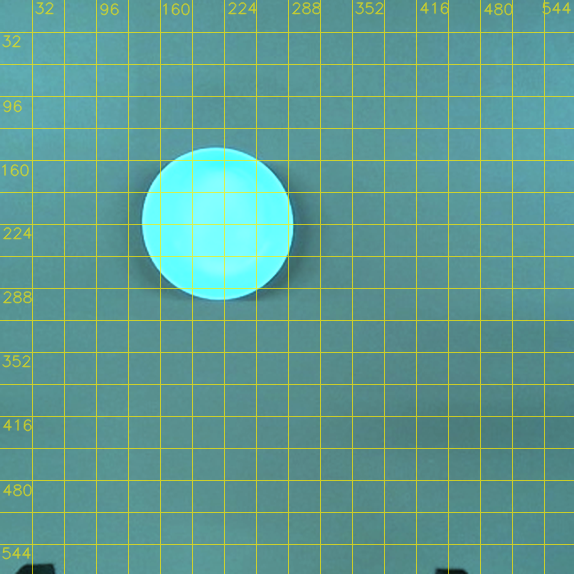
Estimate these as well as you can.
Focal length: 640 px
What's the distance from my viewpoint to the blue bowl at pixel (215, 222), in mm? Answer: 551 mm
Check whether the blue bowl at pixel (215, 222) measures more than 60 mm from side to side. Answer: Yes
